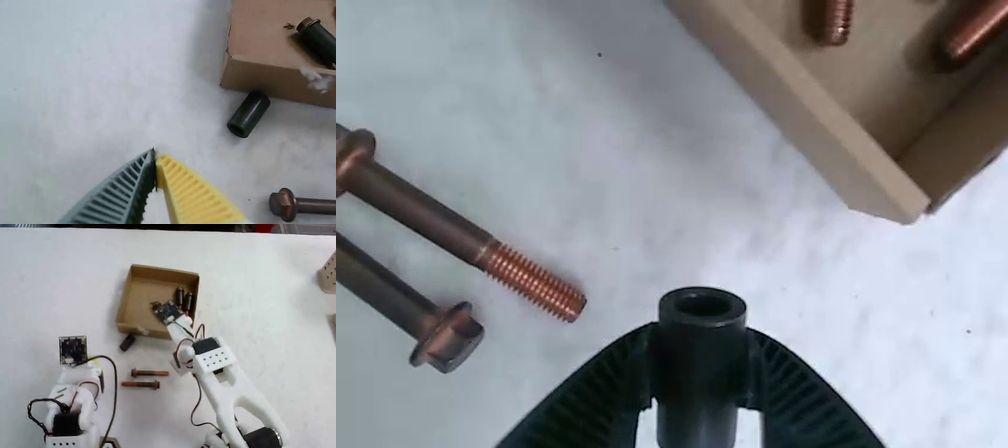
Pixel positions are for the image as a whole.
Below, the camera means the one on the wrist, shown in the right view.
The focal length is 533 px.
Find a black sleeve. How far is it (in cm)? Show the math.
Position in the image: (702, 409)
Edges: (652, 375), (747, 375)
Apparent size = 747 - 652 = 95 px
Actual size ≈ 2.1 cm
Depth = focal length · actual size / apparent size = 533 · 2.1 / 95 = 11.8 cm
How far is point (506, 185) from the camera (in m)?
0.145
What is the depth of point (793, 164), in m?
0.149
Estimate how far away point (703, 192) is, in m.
0.149
